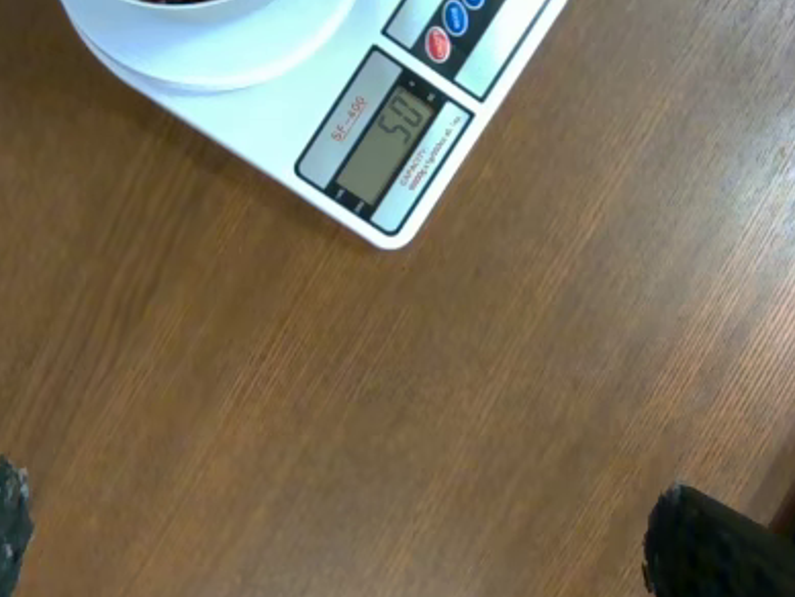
Q: Determine how far the end effector tips are from the scale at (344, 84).
A: 23.3 centimetres
Q: Along the approach direction, how far must the gripper still advance to reach the bowl at (240, 3)?
A: 19.4 centimetres
Q: Is the bowl at (240, 3) leftwards compared to the claw?
A: yes
